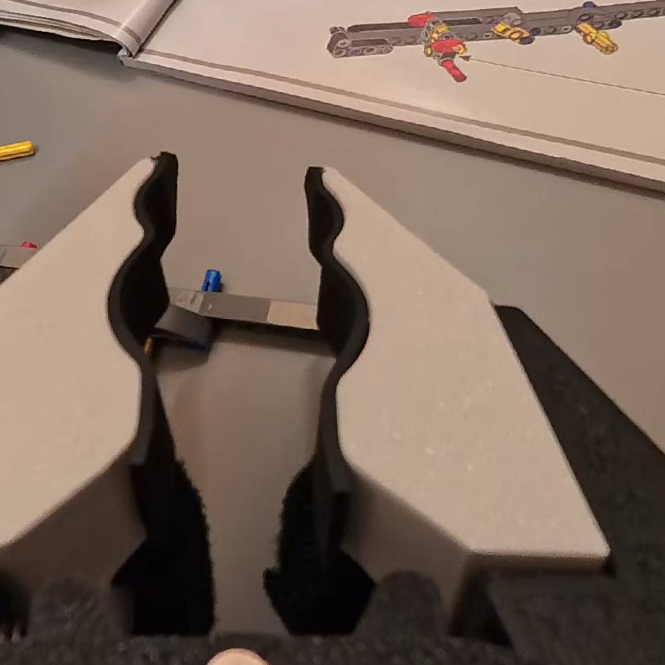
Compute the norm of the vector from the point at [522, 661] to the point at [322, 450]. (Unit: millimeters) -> 28 millimeters
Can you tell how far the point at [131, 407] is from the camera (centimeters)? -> 7.8 centimeters
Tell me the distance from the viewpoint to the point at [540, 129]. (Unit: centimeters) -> 20.5 centimeters
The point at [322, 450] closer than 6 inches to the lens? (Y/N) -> Y
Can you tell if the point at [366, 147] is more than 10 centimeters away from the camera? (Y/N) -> Y
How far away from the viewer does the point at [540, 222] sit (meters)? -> 0.196 meters
